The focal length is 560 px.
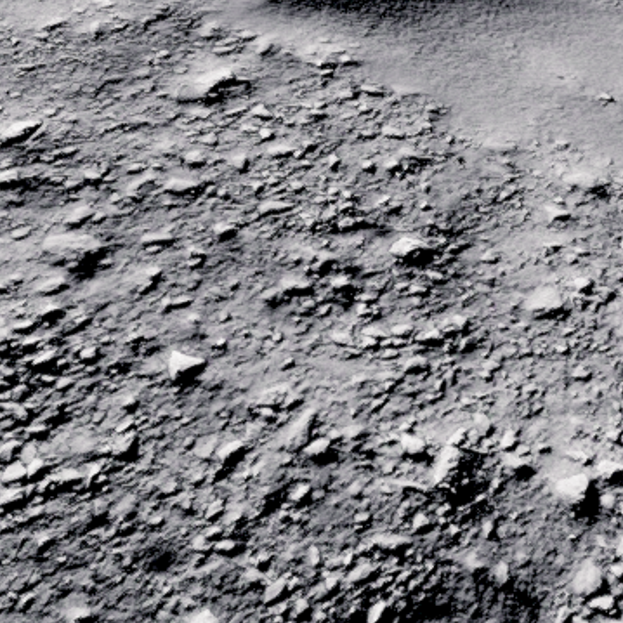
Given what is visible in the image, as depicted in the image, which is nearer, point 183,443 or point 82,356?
point 183,443

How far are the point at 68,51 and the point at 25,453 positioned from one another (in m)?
1.34

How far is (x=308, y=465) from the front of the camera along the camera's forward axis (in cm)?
104

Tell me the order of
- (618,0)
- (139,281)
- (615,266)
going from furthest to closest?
(618,0) > (615,266) > (139,281)

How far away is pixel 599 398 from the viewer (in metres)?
1.16

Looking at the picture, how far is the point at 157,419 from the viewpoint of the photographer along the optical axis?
109 centimetres

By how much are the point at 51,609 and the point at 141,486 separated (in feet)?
0.75

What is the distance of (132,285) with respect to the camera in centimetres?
129

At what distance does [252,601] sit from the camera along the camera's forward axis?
899mm

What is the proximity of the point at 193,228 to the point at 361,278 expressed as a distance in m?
0.43

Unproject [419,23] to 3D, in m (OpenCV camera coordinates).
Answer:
(0.41, -1.05, 2.11)

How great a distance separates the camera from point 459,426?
1107mm

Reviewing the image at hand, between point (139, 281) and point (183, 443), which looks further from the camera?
point (139, 281)

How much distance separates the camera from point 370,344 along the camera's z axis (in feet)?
4.00

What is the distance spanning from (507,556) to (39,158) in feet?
4.80

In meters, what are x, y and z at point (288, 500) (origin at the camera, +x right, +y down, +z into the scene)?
(-0.04, 0.35, 1.00)

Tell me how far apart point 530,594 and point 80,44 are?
6.45 feet

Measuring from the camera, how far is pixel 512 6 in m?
2.27

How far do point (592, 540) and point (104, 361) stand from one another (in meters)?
1.02

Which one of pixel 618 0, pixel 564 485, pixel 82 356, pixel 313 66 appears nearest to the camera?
pixel 564 485

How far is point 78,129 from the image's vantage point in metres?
1.61

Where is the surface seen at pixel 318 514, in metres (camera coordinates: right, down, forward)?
(0.02, 0.37, 0.99)

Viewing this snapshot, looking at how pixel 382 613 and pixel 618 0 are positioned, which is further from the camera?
pixel 618 0
